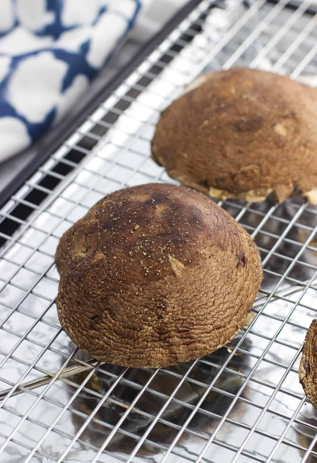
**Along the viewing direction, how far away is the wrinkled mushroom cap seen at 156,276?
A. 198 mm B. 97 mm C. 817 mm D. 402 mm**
D

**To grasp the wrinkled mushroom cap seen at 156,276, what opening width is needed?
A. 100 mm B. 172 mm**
A

